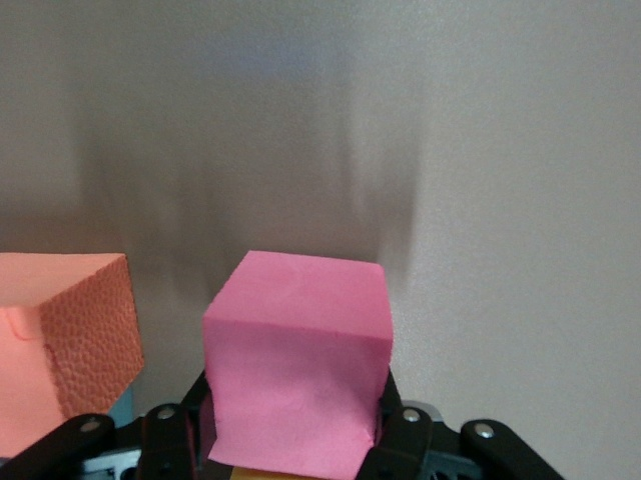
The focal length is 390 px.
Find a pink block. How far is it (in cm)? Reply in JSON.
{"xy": [296, 327], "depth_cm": 11.4}
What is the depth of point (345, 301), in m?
0.13
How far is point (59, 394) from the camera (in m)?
0.13
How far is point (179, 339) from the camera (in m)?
0.19
